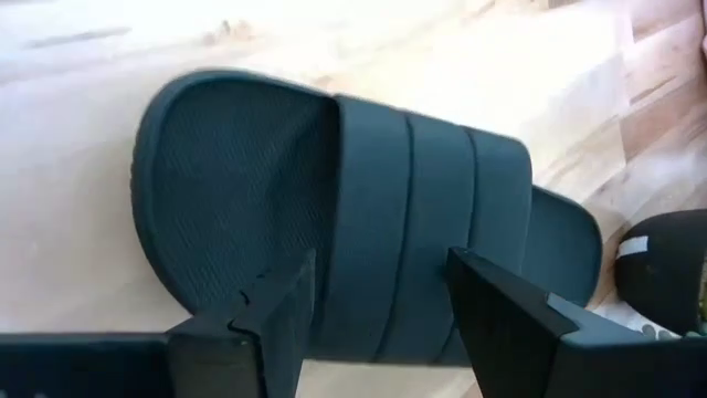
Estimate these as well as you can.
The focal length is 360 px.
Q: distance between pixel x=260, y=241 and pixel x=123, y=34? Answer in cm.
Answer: That's roughly 8.3 centimetres.
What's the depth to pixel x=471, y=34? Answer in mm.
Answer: About 201 millimetres.
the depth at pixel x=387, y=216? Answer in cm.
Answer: Its depth is about 11.9 centimetres.
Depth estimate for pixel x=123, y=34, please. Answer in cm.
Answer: About 11.8 centimetres from the camera.
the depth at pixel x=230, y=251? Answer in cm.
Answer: It's 12.3 centimetres away.
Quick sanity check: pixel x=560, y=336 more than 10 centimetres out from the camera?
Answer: no
